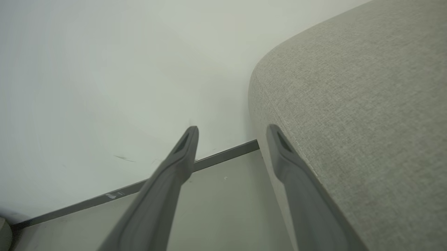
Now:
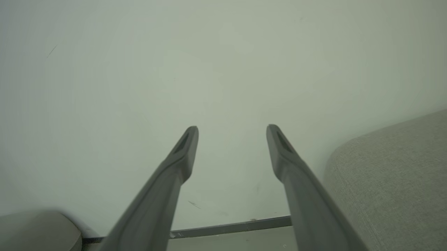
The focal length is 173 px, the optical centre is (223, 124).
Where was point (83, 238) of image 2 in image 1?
[11, 225]
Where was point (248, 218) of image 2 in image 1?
hidden
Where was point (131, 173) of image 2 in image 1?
[29, 135]
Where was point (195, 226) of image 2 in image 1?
[134, 181]
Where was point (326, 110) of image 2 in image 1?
[246, 12]
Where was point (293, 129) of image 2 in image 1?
[213, 43]
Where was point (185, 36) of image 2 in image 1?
out of view
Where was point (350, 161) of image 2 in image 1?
[269, 63]
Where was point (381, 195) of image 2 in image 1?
[296, 83]
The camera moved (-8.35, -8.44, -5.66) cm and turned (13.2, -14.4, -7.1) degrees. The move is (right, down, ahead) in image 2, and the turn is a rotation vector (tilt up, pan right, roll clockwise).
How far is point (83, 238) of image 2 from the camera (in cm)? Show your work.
Match in image 1: (11, 225)
Lens distortion: too large to triangulate
Estimated depth ≈ 90.9 cm
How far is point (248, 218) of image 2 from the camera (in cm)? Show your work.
Match in image 1: hidden, so can't triangulate
Estimated depth ≈ 59.8 cm
